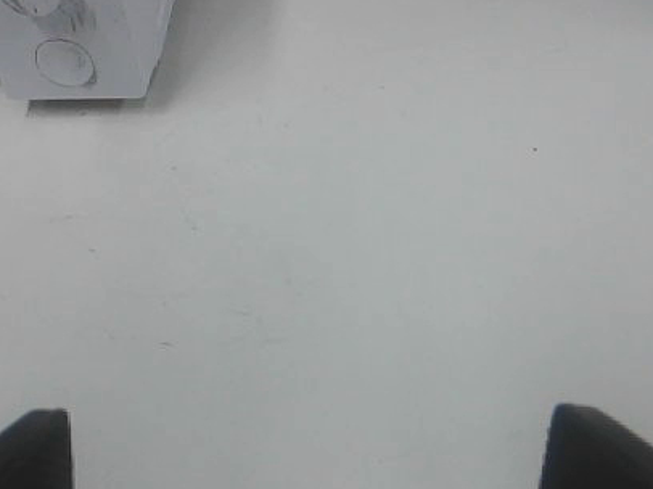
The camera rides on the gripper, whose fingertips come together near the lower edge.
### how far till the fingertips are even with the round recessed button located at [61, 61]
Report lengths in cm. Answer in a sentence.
The gripper's remaining advance to be level with the round recessed button located at [61, 61] is 41 cm.

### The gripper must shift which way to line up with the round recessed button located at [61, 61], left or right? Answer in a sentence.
Measured against the claw, the round recessed button located at [61, 61] lies left.

